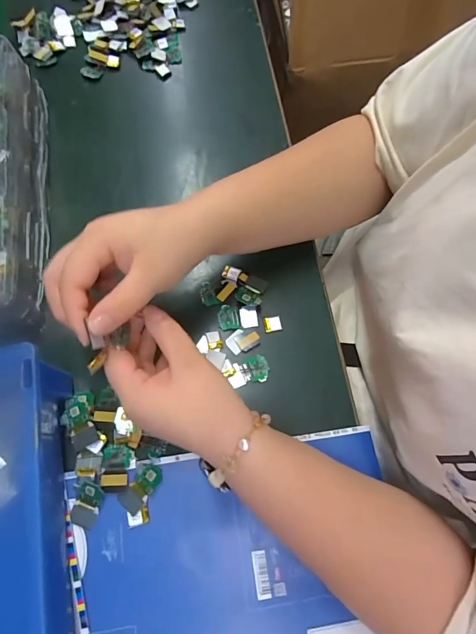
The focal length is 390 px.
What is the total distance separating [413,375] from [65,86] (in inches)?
20.38

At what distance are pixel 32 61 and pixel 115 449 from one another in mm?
487

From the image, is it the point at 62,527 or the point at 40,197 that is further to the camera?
the point at 40,197

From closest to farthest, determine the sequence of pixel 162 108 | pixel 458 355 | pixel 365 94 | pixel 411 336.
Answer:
1. pixel 458 355
2. pixel 411 336
3. pixel 162 108
4. pixel 365 94

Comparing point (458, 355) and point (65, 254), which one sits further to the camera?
point (65, 254)

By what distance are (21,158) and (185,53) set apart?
10.25 inches

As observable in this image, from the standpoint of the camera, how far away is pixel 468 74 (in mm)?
249

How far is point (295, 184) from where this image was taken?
0.34 meters

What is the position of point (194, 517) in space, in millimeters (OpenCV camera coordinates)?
(-38, 173, 334)

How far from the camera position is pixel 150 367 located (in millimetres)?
321

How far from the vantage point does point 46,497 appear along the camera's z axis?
1.041 feet

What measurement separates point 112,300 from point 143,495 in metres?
0.17

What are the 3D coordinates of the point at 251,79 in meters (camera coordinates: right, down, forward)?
(0.018, -0.311, 0.505)

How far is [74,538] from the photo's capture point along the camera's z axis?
310 millimetres

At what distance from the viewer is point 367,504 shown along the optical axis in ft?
0.90

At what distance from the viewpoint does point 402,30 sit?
0.52 metres

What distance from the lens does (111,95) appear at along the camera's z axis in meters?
0.49

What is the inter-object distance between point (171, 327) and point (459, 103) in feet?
0.82

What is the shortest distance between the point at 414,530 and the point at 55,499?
0.913 feet

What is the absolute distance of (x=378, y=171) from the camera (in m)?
0.34

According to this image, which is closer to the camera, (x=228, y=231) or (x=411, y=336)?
(x=411, y=336)

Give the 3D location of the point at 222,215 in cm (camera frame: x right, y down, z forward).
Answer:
(-1.2, -7.9, 30.0)

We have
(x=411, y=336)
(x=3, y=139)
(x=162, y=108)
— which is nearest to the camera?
(x=411, y=336)
